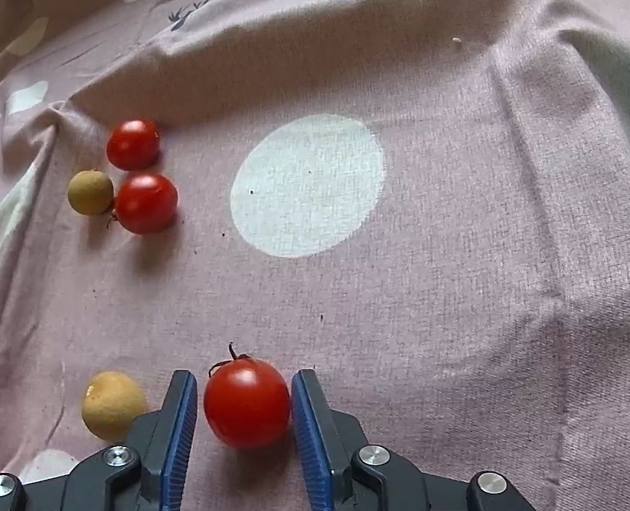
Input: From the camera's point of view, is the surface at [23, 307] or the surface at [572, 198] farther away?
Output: the surface at [23, 307]
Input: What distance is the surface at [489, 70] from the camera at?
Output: about 142 millimeters
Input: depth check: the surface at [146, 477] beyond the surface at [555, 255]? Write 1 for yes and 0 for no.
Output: 0
